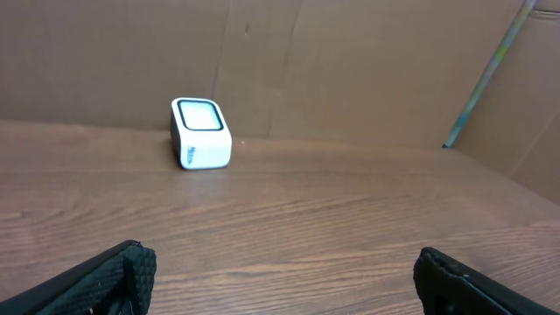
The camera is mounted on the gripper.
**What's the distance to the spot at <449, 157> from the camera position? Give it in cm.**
about 90.9 cm

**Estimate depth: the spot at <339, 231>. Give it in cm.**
about 43.4 cm

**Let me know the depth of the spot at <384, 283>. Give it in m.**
about 0.363 m

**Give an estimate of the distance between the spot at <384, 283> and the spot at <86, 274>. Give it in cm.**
about 36.9 cm

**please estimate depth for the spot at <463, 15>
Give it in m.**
about 0.740 m

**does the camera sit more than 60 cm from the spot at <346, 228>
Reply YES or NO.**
NO

